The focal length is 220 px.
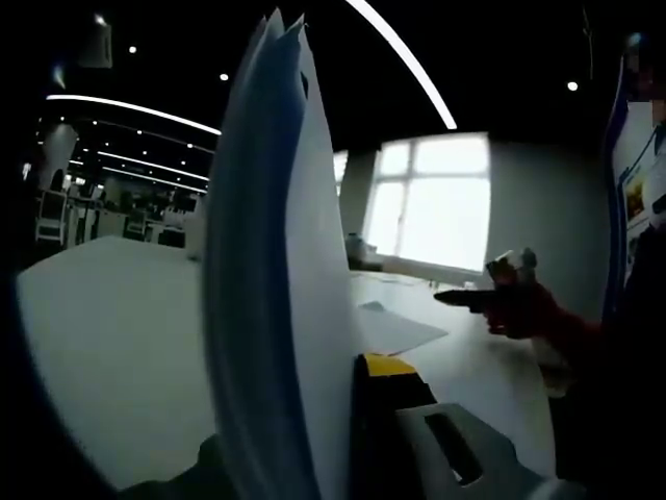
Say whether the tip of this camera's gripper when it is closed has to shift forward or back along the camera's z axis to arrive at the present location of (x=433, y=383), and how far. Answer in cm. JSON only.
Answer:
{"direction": "forward", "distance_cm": 6.0}

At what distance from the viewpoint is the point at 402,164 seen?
3020 mm

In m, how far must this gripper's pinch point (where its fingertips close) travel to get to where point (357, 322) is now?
0.267

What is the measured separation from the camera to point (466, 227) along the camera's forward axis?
2317mm

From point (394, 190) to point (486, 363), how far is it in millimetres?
3033

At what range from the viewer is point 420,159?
2828 millimetres

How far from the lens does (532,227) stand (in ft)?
5.856

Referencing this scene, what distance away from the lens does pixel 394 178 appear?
3.076 metres

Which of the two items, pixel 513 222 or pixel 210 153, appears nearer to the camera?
pixel 513 222

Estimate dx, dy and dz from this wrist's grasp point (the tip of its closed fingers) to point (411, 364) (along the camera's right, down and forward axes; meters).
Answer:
(0.076, 0.086, 0.107)

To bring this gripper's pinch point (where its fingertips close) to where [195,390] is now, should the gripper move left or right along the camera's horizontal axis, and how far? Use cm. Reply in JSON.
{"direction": "left", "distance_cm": 10.9}

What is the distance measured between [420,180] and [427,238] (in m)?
0.813

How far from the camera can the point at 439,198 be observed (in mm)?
2591

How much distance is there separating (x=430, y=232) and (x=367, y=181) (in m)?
1.345

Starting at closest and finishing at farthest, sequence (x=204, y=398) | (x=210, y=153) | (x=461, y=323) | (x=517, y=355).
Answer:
(x=204, y=398)
(x=517, y=355)
(x=461, y=323)
(x=210, y=153)

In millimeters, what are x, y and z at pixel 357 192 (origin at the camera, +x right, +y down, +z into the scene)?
(119, -933, 3448)

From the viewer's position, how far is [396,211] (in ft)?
9.764

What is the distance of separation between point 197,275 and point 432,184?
9.277 ft

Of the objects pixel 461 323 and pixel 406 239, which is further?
pixel 406 239

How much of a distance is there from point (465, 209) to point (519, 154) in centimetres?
107.8

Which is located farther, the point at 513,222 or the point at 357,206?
the point at 357,206

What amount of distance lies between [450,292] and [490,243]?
7.401 feet

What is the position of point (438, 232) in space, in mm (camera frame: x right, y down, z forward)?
(1089, -215, 2544)

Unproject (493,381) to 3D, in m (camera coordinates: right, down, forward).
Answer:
(0.166, 0.152, 0.179)

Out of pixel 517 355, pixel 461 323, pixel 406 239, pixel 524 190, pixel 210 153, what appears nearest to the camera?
pixel 517 355

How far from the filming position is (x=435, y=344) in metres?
0.308

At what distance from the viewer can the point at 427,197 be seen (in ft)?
8.882
